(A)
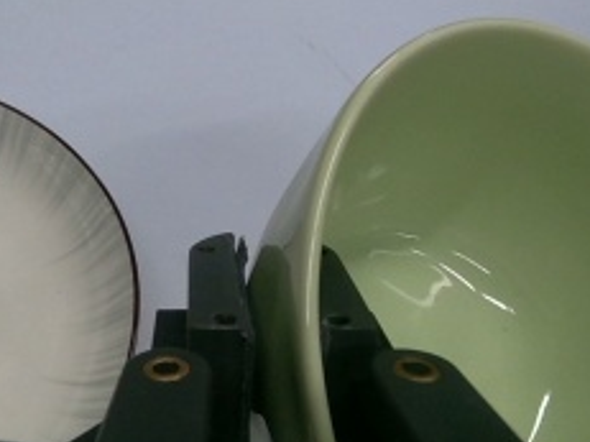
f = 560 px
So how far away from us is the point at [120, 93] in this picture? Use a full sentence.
The range from the camera to the point at [120, 93] is 0.261 m.
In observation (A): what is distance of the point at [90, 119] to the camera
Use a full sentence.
Relative to the camera, the point at [90, 119] sits at a depth of 0.246 m.
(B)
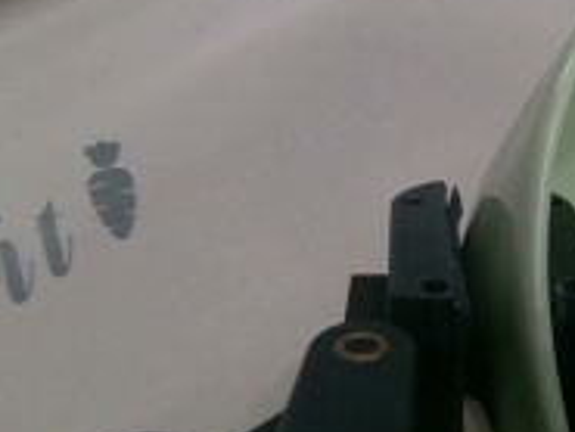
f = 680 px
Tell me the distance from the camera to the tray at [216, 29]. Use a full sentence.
Relative to the camera, the tray at [216, 29] sits at a depth of 0.152 m.
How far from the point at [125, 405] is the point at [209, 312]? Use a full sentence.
In the real scene, the point at [209, 312] and the point at [125, 405] are separated by 0.022 m, point to point.
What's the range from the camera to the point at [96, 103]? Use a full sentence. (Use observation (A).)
The point at [96, 103] is at a depth of 0.252 m.
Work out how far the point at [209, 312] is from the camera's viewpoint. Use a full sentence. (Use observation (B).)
In camera coordinates, the point at [209, 312] has a depth of 0.134 m.
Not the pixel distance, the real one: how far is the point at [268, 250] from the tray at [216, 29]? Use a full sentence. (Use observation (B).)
In the real scene, the point at [268, 250] and the tray at [216, 29] are separated by 0.051 m, point to point.
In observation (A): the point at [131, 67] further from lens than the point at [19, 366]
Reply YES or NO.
YES
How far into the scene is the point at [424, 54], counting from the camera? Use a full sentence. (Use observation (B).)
The estimated depth of the point at [424, 54] from the camera is 0.156 m.
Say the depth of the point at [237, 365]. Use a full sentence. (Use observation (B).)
The distance between the lens and the point at [237, 365] is 0.131 m.
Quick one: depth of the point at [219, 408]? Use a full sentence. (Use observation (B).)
The point at [219, 408] appears at a camera distance of 0.129 m.
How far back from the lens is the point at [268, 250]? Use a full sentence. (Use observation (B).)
The z-distance from the camera to the point at [268, 250] is 0.138 m.
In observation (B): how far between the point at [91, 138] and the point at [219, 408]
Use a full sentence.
The segment joining the point at [91, 138] and the point at [219, 408] has a length of 0.058 m.
